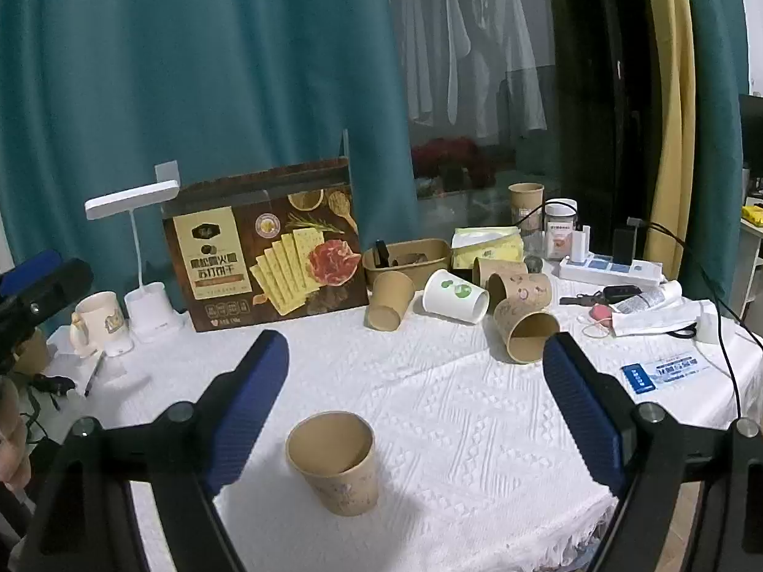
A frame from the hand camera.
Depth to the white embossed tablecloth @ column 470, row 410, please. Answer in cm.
39.1 centimeters
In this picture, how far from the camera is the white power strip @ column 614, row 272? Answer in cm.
59.0 centimeters
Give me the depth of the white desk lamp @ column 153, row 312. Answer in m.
0.580 meters
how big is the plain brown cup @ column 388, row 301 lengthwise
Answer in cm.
10.2 centimeters
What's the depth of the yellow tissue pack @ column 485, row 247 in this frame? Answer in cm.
64.6 centimeters
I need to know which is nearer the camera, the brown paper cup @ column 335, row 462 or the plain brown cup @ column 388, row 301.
the brown paper cup
